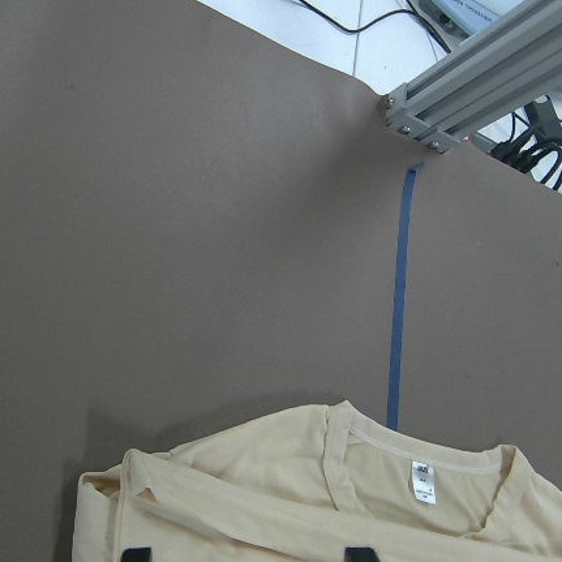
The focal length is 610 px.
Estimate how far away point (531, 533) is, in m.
0.452
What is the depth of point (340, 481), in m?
0.393
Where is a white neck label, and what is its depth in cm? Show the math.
Location: (421, 471)
Endpoints: (423, 463), (424, 502)
Span in pixels = √((424 − 423)² + (502 − 463)²) = 39 px
True span ≈ 2.6 cm
Depth = focal length × true span / span in pixels = 610 × 2.6 / 39 = 40.7 cm
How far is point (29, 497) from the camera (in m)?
0.311
